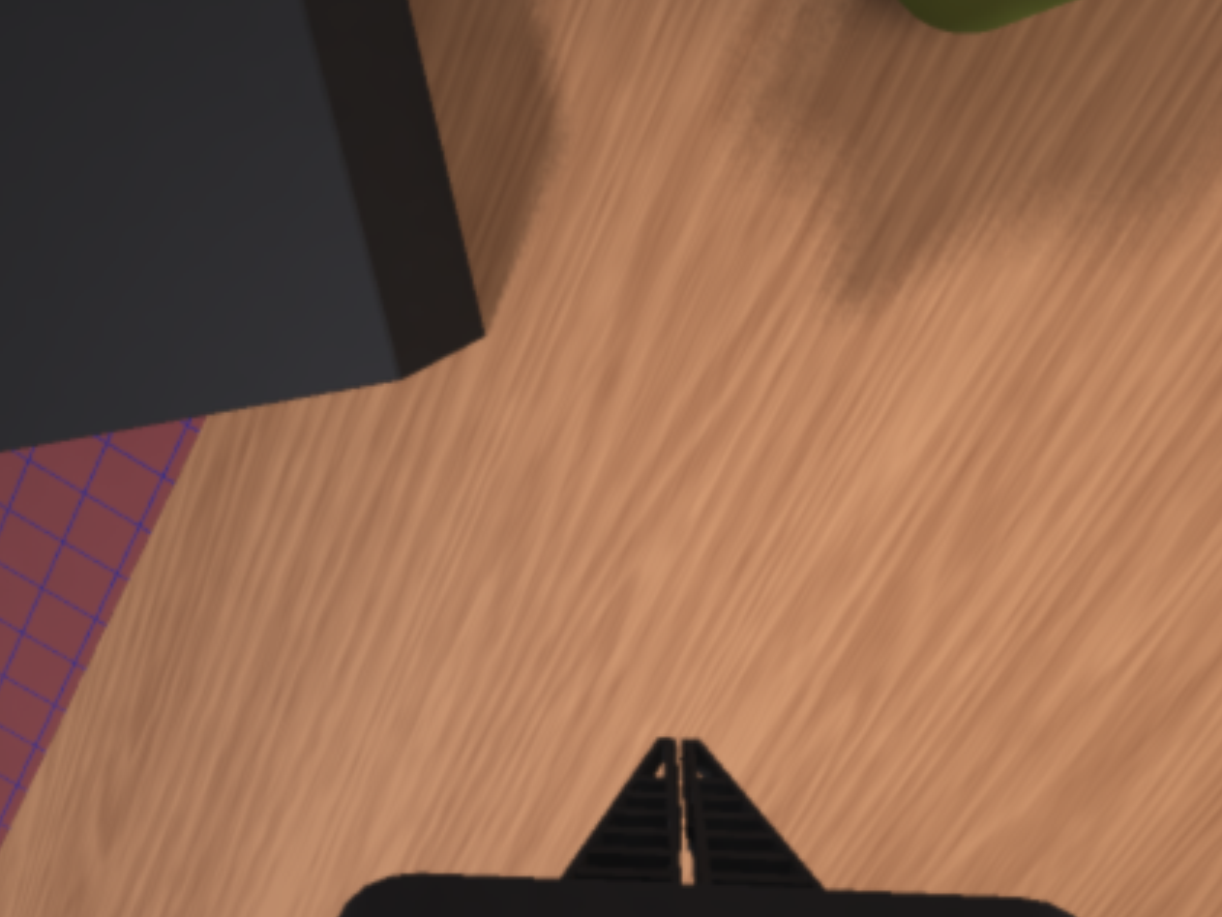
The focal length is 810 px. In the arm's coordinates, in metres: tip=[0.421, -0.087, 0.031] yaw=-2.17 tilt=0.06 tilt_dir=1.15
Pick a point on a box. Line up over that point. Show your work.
Box: pixel (53, 100)
Going straight down, the gripper lands at: (684, 541)
Error right in the picture: about -0.131 m
Error up in the picture: about 0.116 m
Picture right, in the arm's axes = (cos(yaw), sin(yaw)) = (cos(-2.17), sin(-2.17)) = (-0.564, -0.826)
Picture up, in the arm's axes = (-sin(yaw), cos(yaw)) = (0.826, -0.564)
Move = error right * picture right + error up * picture up = -0.131 * (-0.564, -0.826) + 0.116 * (0.826, -0.564) = (0.170, 0.043) m
Target = tip + move = (0.421, -0.087) + (0.170, 0.043) = (0.591, -0.044) m
Distance to move = sqrt(0.170^2 + 0.043^2) = 0.175 m
Lined up before moving (within 0.02 m)? 0.175 >= 0.02, so no
